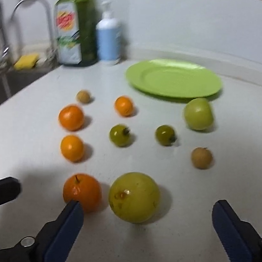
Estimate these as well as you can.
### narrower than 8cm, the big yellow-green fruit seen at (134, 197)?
Yes.

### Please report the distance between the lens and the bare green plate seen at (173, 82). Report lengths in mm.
Roughly 428mm.

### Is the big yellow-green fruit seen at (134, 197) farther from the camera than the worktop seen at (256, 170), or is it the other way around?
The worktop.

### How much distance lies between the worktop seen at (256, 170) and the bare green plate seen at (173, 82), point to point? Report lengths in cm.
Roughly 27cm.

